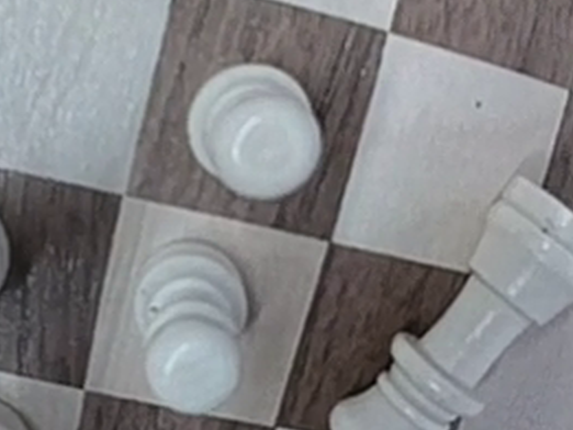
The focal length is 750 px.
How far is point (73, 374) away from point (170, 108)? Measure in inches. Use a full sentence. In the real scene, point (73, 374) and point (170, 108) are separated by 1.6 inches, point to point.
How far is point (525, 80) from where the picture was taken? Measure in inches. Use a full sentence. The camera sees point (525, 80) at a depth of 4.1 inches.
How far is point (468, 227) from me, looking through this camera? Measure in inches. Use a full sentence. The depth of point (468, 227) is 4.3 inches.
